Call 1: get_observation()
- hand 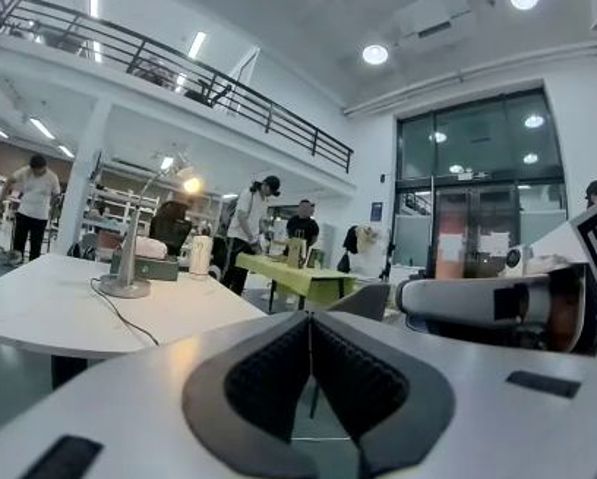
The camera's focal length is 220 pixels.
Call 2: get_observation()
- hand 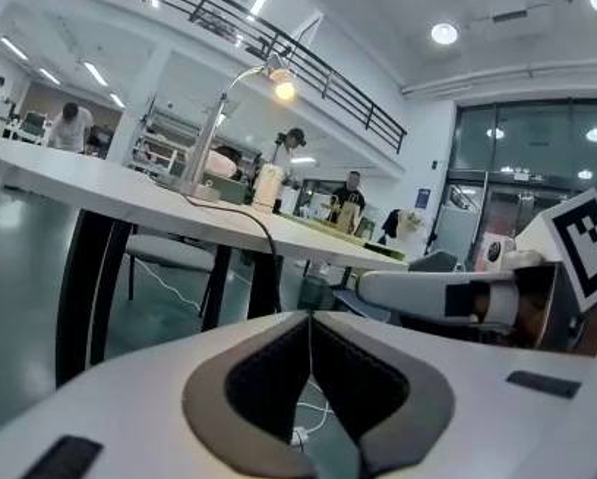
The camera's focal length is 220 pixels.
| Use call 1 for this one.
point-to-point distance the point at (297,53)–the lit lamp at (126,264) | 17.9 ft. |
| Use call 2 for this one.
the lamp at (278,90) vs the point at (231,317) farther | The point at (231,317). |
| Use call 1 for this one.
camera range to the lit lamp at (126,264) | 1.8 ft. |
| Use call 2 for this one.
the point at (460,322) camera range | 0.4 ft. |
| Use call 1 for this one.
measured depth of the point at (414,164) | 14.7 ft. |
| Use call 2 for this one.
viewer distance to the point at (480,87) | 10.3 ft. |
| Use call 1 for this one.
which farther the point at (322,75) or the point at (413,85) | The point at (322,75). |
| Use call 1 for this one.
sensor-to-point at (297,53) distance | 12.9 ft. |
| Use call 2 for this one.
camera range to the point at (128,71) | 9.7 ft. |
